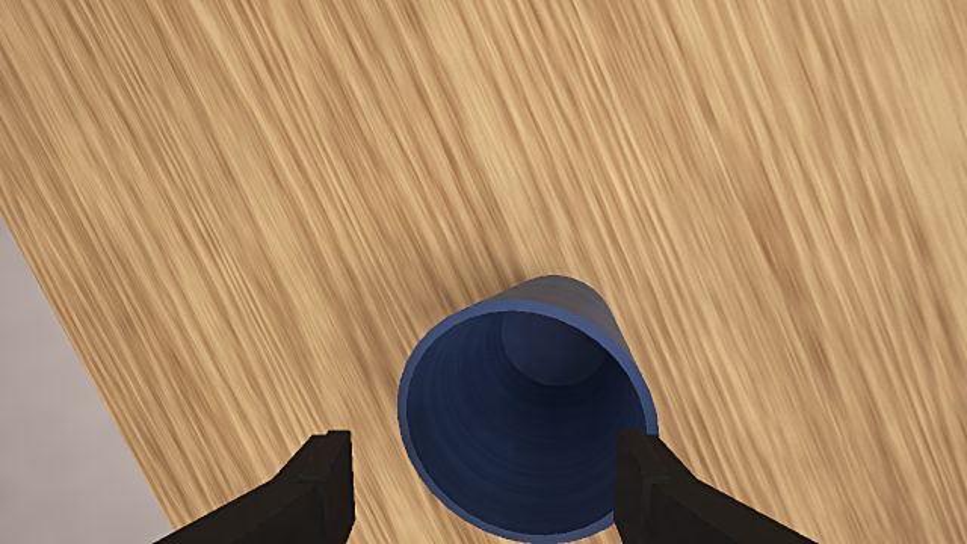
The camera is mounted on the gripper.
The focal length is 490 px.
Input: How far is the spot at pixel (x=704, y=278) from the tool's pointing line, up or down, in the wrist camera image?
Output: 3.6 cm up
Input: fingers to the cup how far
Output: 7.5 cm
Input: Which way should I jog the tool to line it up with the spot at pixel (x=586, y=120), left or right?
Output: right
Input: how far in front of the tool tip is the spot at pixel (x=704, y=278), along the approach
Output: 7.7 cm
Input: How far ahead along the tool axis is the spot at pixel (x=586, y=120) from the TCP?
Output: 8.6 cm
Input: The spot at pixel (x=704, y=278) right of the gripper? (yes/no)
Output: yes
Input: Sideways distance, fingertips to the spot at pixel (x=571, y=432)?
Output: 3.2 cm to the right
